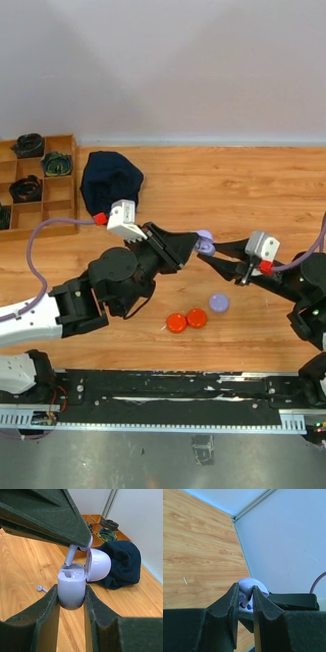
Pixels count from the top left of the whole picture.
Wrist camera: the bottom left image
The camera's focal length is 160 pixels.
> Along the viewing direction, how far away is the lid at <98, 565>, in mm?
115 millimetres
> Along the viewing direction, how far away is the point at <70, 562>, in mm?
132 millimetres
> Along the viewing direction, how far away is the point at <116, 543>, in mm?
562 millimetres
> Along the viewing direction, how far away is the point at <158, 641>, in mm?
32 millimetres
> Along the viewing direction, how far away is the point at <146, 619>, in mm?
35 millimetres
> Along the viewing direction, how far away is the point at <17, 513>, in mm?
104 millimetres
